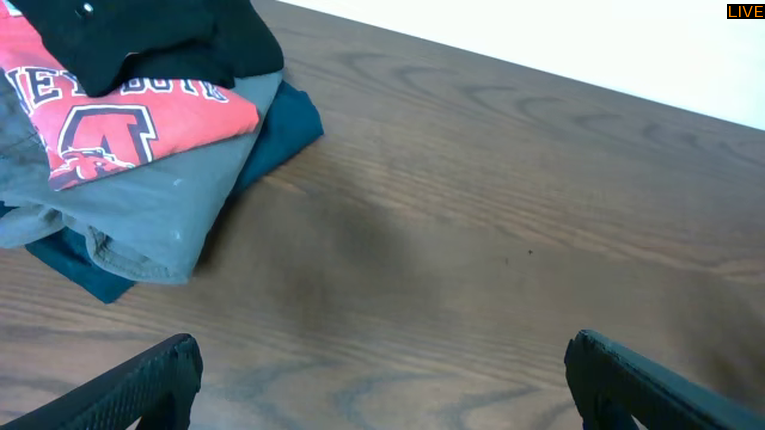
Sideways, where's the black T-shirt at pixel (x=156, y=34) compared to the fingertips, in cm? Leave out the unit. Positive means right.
-18.1
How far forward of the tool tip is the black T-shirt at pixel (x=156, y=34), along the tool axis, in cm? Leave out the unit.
26.8
